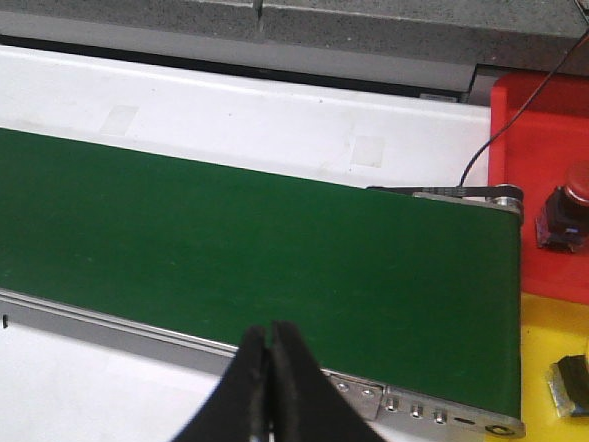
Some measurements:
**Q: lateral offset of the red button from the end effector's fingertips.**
Right by 219 mm.

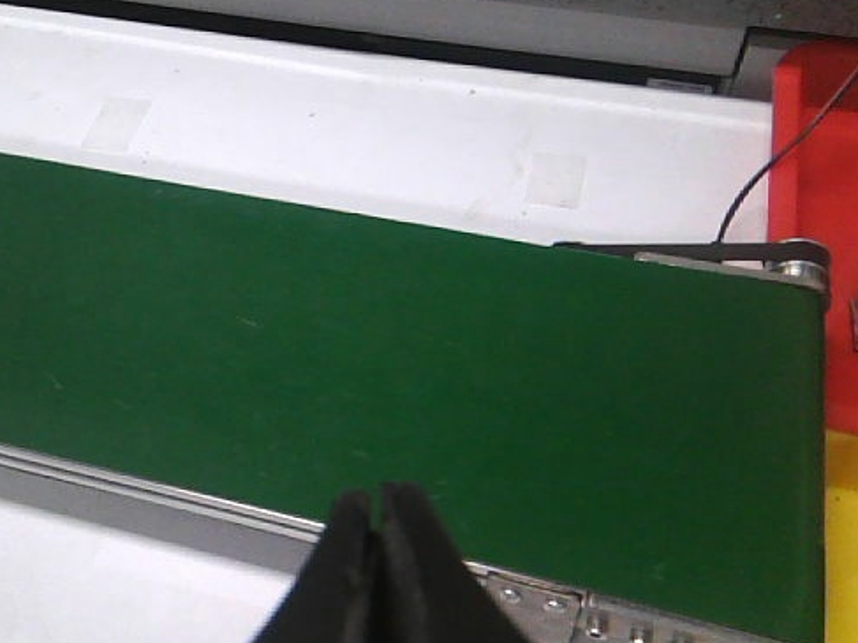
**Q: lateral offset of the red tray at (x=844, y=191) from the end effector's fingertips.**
Right by 248 mm.

